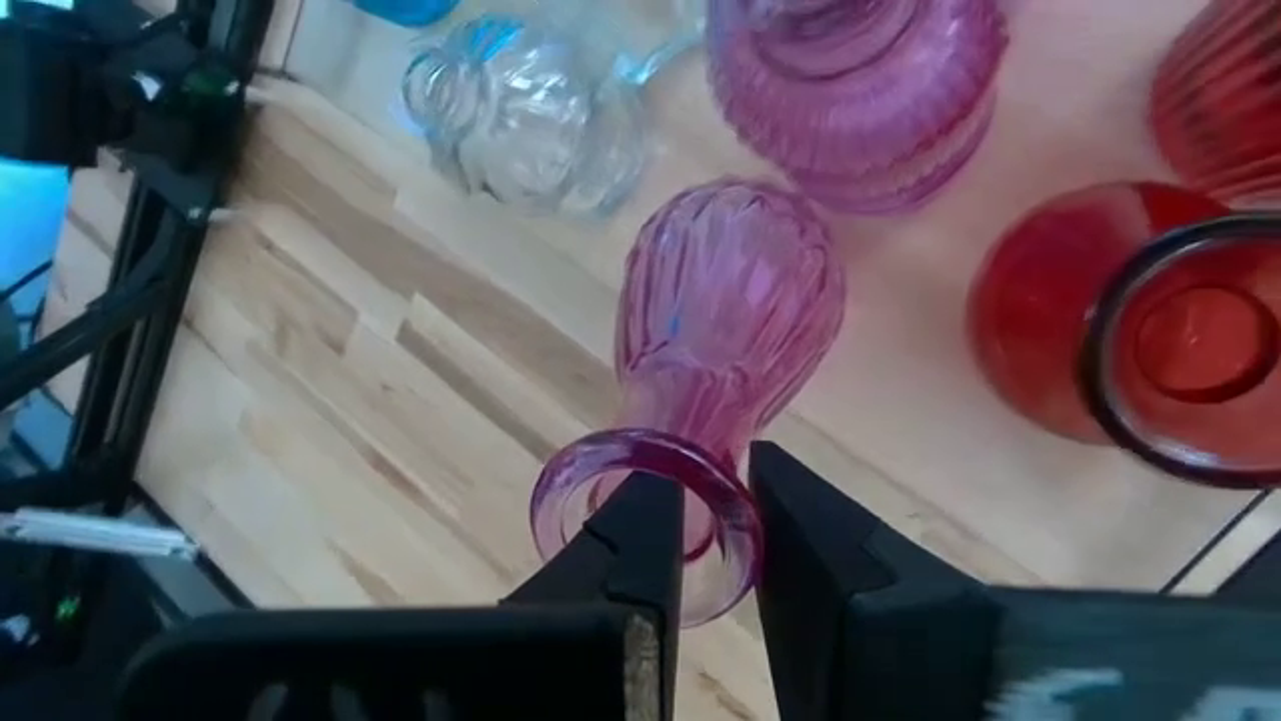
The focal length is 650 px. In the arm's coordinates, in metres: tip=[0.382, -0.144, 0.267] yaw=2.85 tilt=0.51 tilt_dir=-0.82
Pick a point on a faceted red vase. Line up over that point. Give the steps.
Faceted red vase: pixel (1215, 89)
Where the gripper would land: (842, 377)
Error right in the image ≈ 0.088 m
Error up in the image ≈ 0.078 m
Image right, in the arm's axes = (cos(yaw), sin(yaw)) = (cos(2.85), sin(2.85)) = (-0.958, 0.287)
Image up, in the arm's axes = (-sin(yaw), cos(yaw)) = (-0.287, -0.958)
Move = error right × image right + error up × image up = 0.088 × (-0.958, 0.287) + 0.078 × (-0.287, -0.958) = (-0.107, -0.049) m
Goal = tip + move = (0.382, -0.144) + (-0.107, -0.049) = (0.275, -0.193) m
Distance to move = √((-0.107)² + (-0.049)²) = 0.118 m
Lined up before moving (within 0.02 m)? 0.118 ≥ 0.02, so no
